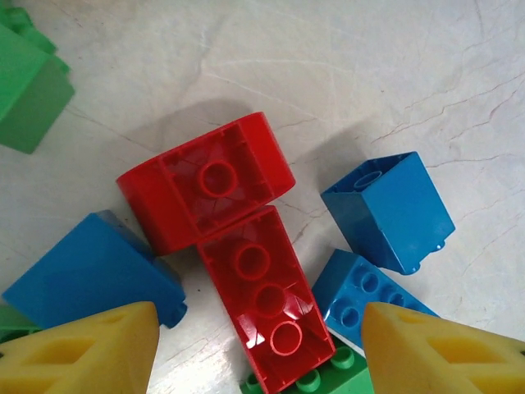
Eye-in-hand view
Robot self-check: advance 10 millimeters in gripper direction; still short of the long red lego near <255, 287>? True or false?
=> true
